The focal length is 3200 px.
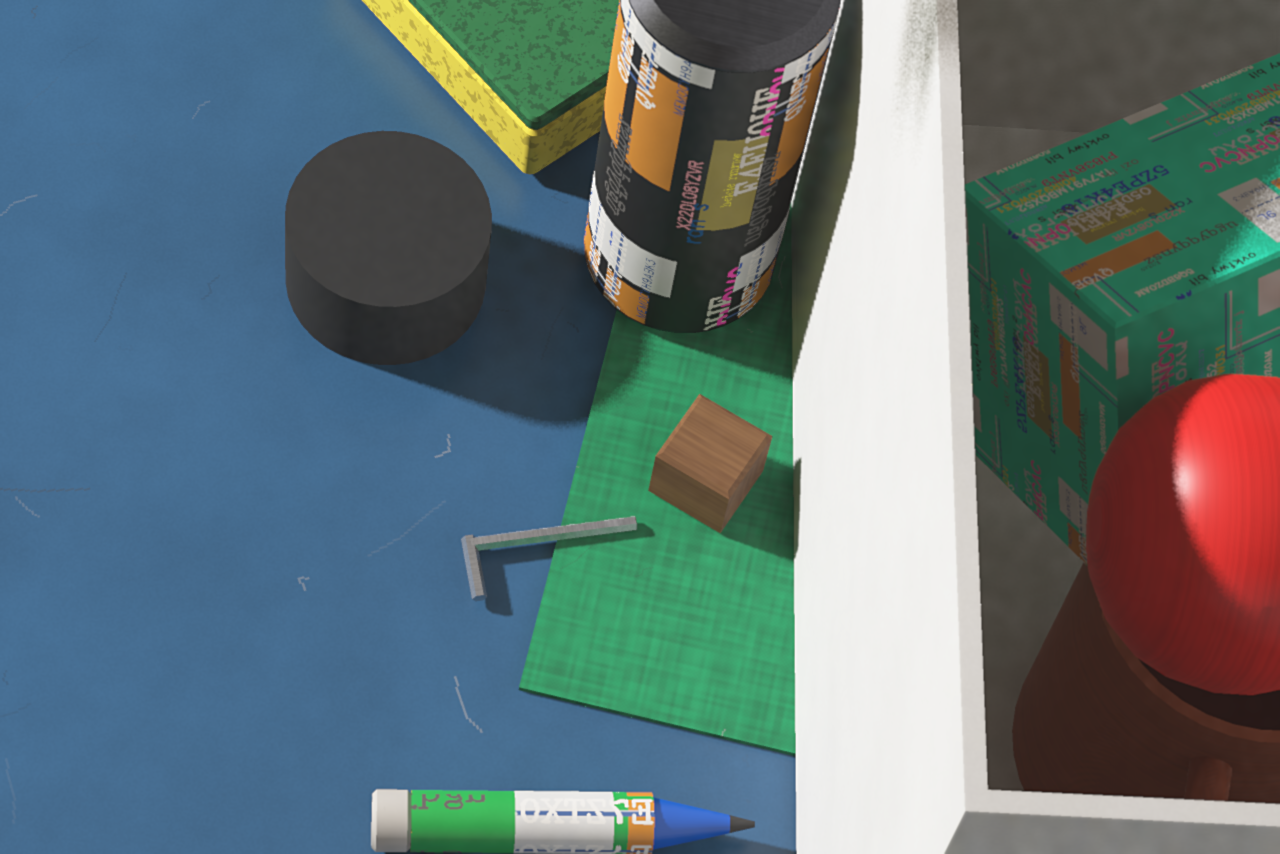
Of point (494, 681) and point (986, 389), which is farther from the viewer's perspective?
point (494, 681)

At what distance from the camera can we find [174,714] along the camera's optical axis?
812 millimetres

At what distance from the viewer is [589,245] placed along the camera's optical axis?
869 mm

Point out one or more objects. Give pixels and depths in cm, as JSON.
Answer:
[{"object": "marker", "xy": [538, 822], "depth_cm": 79.1}, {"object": "cap", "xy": [387, 247], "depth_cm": 84.5}]

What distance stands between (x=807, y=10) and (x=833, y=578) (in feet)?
0.45

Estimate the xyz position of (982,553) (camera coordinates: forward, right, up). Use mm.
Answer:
(849, 91, -34)

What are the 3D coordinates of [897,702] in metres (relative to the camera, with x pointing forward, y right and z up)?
(0.662, 0.053, -0.057)

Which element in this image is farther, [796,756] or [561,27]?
[561,27]

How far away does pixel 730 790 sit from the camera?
0.82m

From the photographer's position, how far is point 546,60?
2.882 ft

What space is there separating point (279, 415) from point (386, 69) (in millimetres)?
116

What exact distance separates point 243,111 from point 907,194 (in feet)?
0.90

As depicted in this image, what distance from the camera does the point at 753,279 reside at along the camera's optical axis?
33.83 inches

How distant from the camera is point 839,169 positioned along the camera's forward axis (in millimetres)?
801

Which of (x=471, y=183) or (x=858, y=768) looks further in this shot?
(x=471, y=183)

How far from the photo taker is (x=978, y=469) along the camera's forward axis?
0.86 m

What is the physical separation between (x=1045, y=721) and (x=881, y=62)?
0.560 feet

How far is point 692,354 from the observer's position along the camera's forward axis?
873mm
